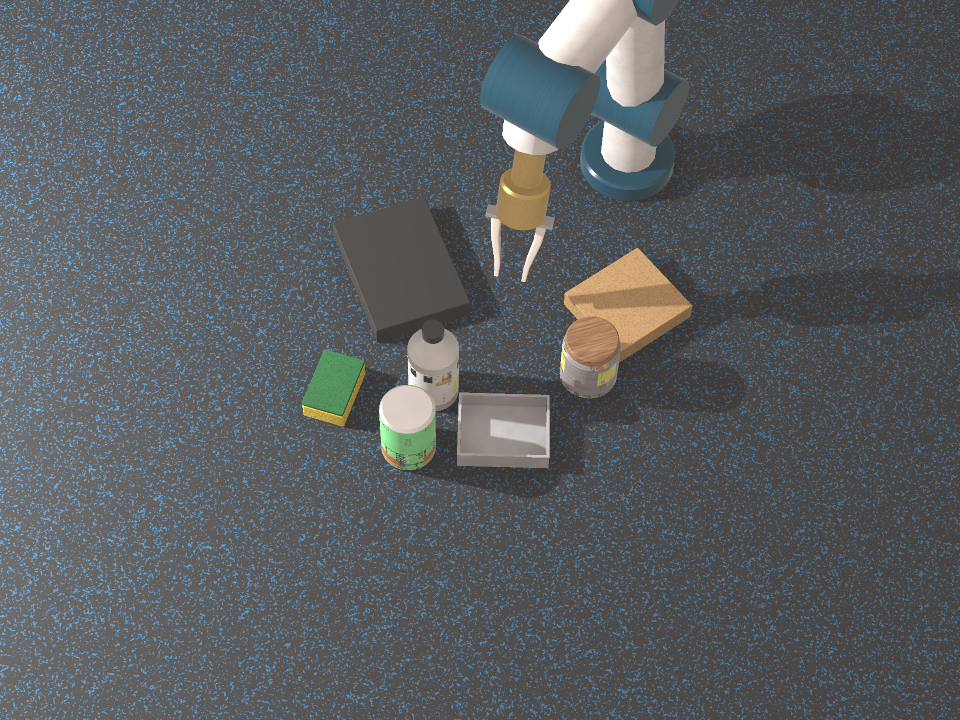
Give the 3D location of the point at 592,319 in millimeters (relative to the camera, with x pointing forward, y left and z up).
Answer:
(2678, -153, 55)

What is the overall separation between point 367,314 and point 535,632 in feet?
1.735

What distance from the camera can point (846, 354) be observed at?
109.12 inches

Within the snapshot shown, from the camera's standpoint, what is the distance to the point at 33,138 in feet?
9.669

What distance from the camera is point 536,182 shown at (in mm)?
2581

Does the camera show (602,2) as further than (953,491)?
No

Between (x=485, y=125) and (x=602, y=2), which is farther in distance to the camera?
(x=485, y=125)

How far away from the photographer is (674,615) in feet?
8.405

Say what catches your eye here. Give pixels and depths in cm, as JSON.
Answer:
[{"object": "tray", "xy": [503, 430], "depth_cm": 269.7}, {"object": "box", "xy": [630, 301], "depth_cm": 277.6}]

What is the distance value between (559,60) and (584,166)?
1.497 ft

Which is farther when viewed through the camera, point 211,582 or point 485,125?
point 485,125

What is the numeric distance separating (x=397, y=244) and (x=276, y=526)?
46.1cm

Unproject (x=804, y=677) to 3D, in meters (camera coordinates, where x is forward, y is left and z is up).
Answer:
(2.520, -0.415, -0.406)

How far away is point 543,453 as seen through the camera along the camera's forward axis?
2.679 metres

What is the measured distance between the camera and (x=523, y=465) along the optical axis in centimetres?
266.6

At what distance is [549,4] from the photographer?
3098mm

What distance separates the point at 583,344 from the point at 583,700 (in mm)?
479

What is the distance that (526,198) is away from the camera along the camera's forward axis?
101.53 inches
